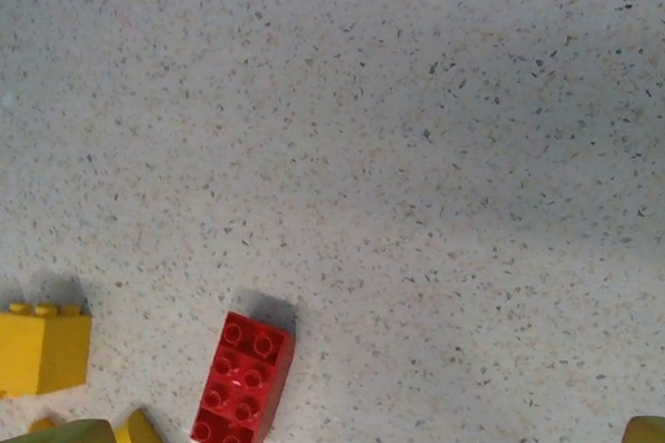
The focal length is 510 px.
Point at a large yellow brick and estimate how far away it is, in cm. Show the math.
Pixel: (38, 345)
Opposite edges: (35, 393), (43, 304)
Span in pixels = √((43 − 35)² + (393 − 304)²) = 89 px
True span ≈ 4.3 cm
Distance = focal length × true span ÷ span in pixels = 510 × 4.3 ÷ 89 = 24.6 cm
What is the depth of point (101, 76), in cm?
28.5
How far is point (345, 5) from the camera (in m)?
0.251
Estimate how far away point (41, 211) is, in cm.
28.9
